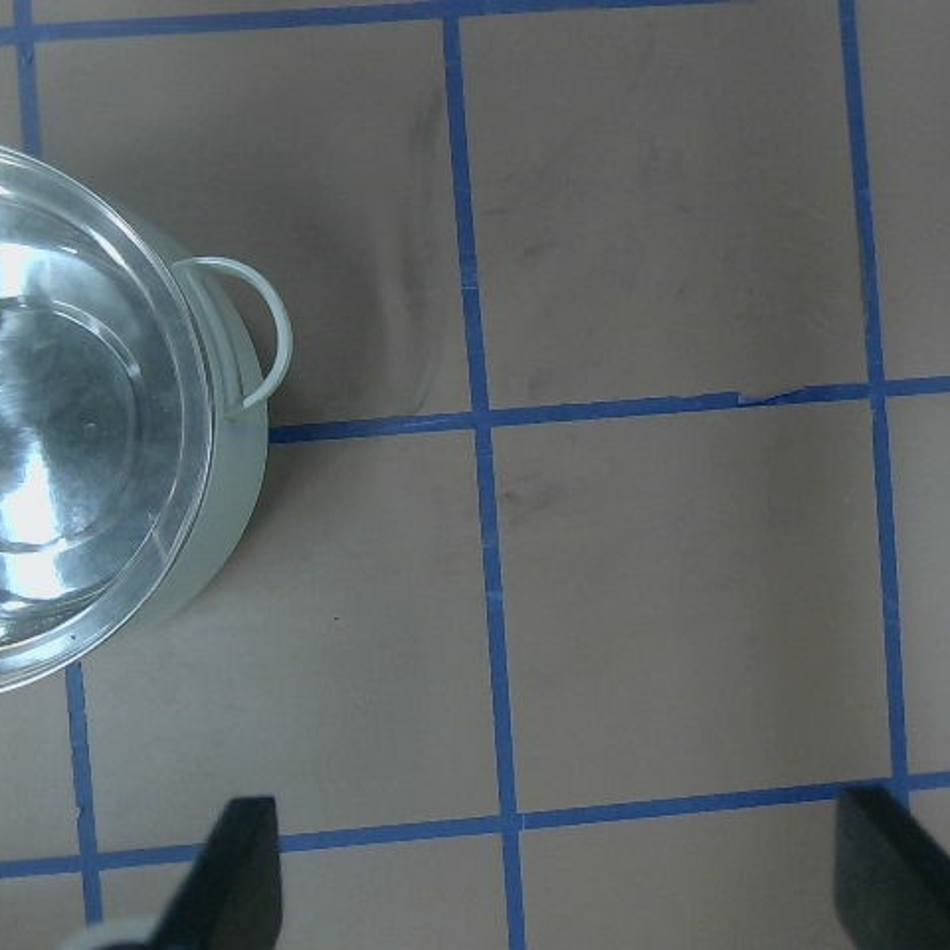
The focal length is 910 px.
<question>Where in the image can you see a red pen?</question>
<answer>not found</answer>
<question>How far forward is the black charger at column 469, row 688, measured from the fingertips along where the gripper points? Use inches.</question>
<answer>not in the image</answer>
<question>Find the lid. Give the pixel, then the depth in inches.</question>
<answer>column 44, row 458, 19.0 inches</answer>
